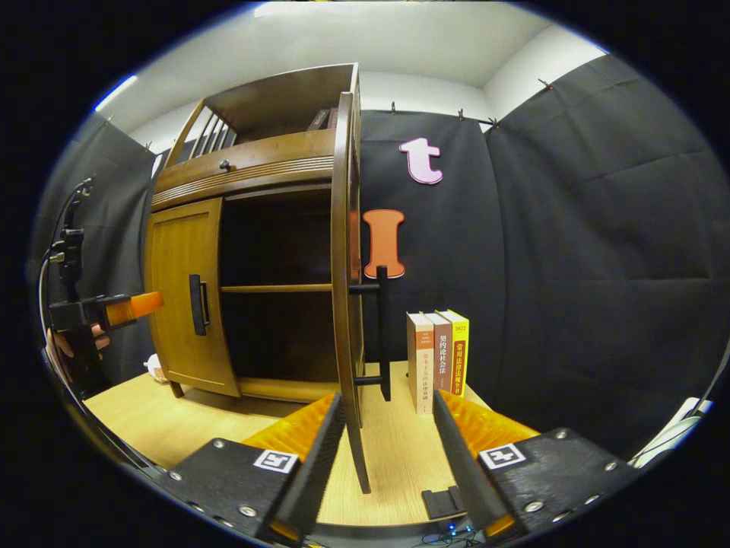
How far does pixel (220, 301) lie from the point of view of this shot?
Answer: 474mm, roughly.
How far does pixel (209, 392) lie from the point of view of this shot?
Answer: 595mm, roughly.
How far does pixel (203, 341) lie from the point of view of this shot?
Answer: 473mm, roughly.
How far does pixel (489, 192) lie from the point of view of this shot?
Answer: 979mm, roughly.
How far does pixel (403, 138) lie from the point of view of this shot?
Answer: 1014mm, roughly.
How far does pixel (582, 356) lie from the point of view of this shot?
Answer: 532mm, roughly.
Is pixel (345, 346) less than 70mm from the camera? (Y/N)
Answer: N
